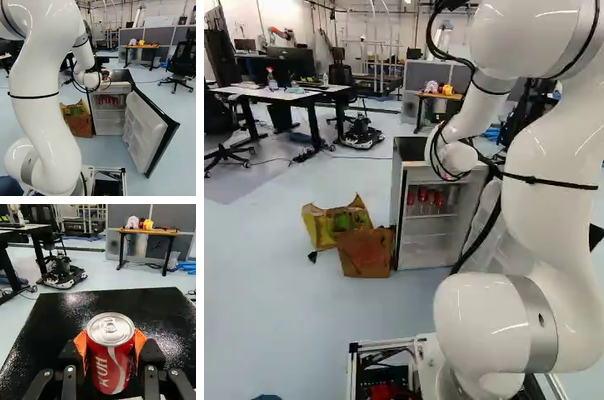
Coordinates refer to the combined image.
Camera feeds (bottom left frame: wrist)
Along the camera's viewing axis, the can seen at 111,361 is 16.0 cm out.
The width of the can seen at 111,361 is 4.6 cm.
